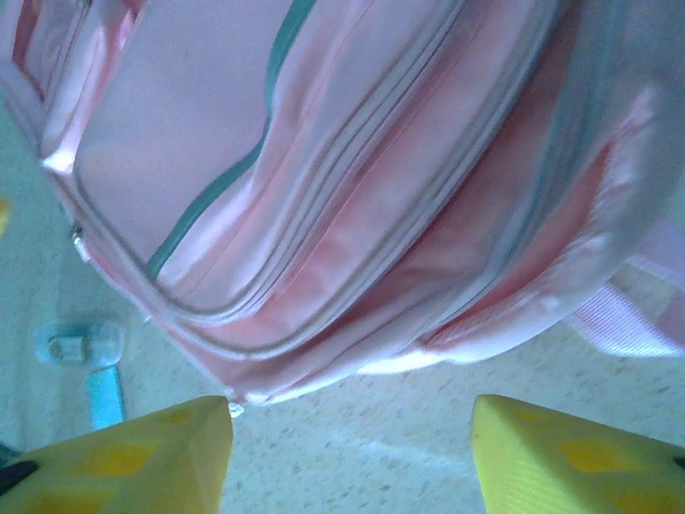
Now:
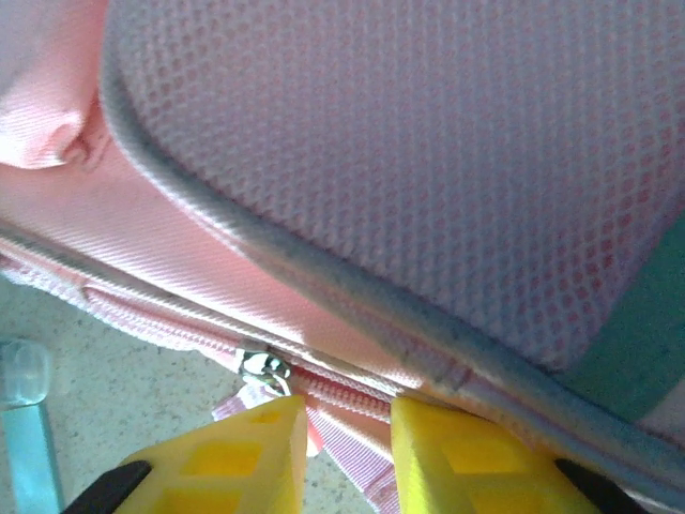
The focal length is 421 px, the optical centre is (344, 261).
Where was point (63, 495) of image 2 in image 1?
hidden
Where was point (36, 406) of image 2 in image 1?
[113, 368]
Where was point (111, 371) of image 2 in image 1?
[167, 336]
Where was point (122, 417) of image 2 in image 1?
[173, 369]
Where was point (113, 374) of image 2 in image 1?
[168, 338]
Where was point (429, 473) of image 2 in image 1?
on the gripper
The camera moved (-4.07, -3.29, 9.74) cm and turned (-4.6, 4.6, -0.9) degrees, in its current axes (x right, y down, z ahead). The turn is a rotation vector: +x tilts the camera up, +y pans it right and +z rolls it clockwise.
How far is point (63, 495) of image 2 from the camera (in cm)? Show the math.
Match in image 1: hidden, so can't triangulate
Depth ≈ 28.1 cm
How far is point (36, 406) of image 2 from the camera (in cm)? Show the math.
Match in image 1: (113, 368)
Lens distortion: small
Corrected for the turn = (113, 368) rotated by (4.6, -4.6, 0.9) degrees = (70, 333)
Disparity in y = 333 - 406 = -73 px
Pixels from centre = 333 - 261 = 72 px
Depth = (focal length × move down - pixels from centre × move ahead) / disparity = (421 × (-3.29) - 72 × 9.74) / (-73) = (-1385.09 - 701.28) / (-73) = -2086.37 / (-73) = 28.6 cm
